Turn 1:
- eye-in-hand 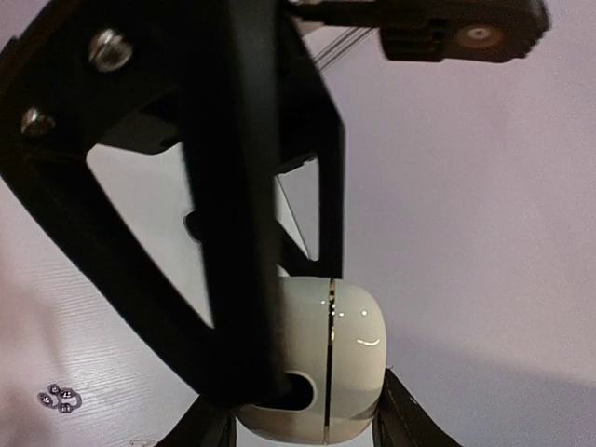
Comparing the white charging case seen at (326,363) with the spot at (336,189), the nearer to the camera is the white charging case seen at (326,363).
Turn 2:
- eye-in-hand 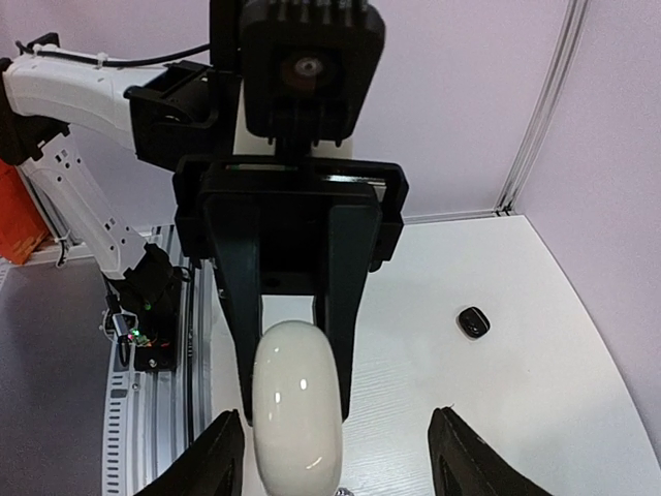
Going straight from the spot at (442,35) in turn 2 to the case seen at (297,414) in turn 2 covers 23.7 inches.
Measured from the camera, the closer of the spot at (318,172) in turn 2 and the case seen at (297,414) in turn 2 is the case seen at (297,414) in turn 2.
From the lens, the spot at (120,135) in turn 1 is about 3.4 inches away.
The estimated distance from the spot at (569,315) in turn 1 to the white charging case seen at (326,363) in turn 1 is 22.7 inches.
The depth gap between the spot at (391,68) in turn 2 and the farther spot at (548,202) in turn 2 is 5.7 inches.
